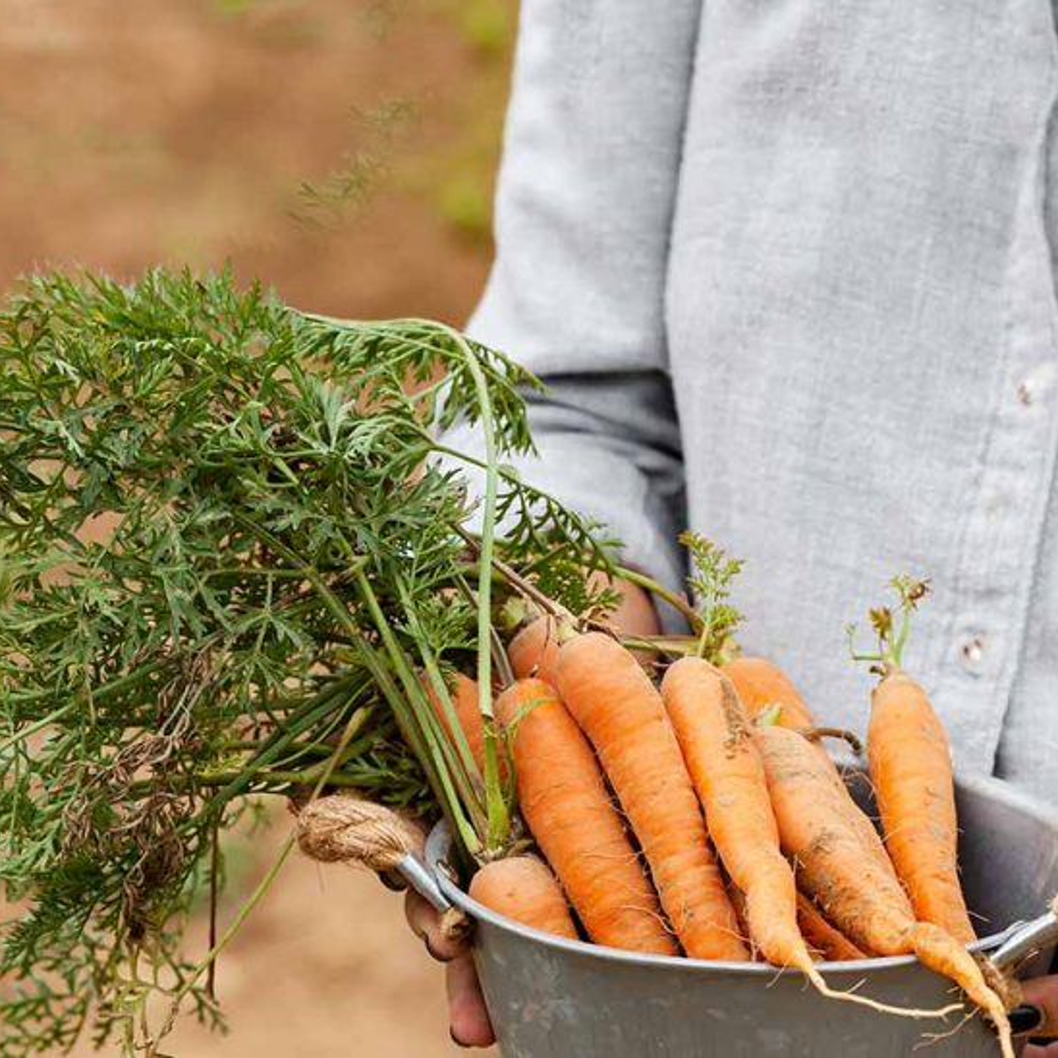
open gripper how much for the carrot at (649, 792)?
=> approx. 27 millimetres
Estimate how far from the lens the carrot at (649, 792) is.
=> approx. 1121 millimetres
